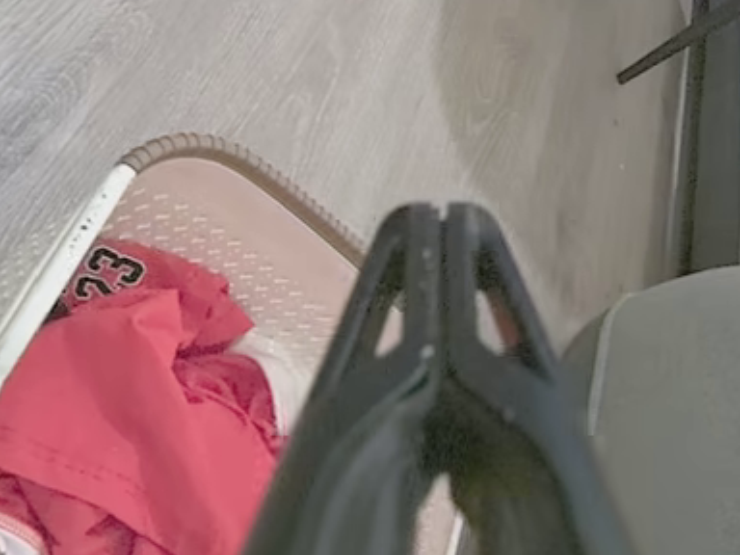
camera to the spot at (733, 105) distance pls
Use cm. ~126.5 centimetres
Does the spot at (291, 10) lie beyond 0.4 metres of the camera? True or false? true
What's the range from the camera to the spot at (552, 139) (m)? ~1.030 metres
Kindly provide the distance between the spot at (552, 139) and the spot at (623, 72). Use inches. ~9.5 inches
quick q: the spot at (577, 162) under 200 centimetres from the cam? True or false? true
